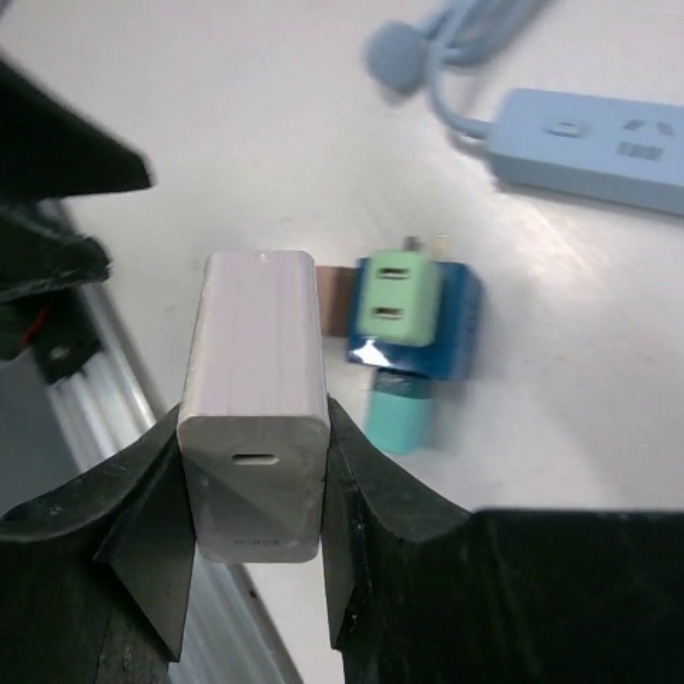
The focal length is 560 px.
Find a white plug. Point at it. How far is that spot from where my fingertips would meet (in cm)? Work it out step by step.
Where the fingertips would meet: at (260, 408), depth ≈ 14.9 cm
White plug: at (255, 413), depth ≈ 10.2 cm
Forward = object depth − fingertip depth = 10.2 − 14.9 = -4.7 cm
Right of the fingertips ≈ 0.1 cm
Down from the fingertips ≈ -0.5 cm
Total distance = √(forward² + right² + down²) = √((-4.7)² + 0.1² + (-0.5)²) = 4.7 cm
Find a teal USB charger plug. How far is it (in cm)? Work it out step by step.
Pixel: (401, 288)
Edges: (363, 285), (439, 296)
Span in pixels = √((439 − 363)² + (296 − 285)²) = 77 px
Actual span ≈ 3.7 cm
Depth = focal length × actual span / span in pixels = 560 × 3.7 / 77 = 26.9 cm
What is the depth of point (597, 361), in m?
0.300
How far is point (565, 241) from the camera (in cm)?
31.3
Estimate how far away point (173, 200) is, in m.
0.451
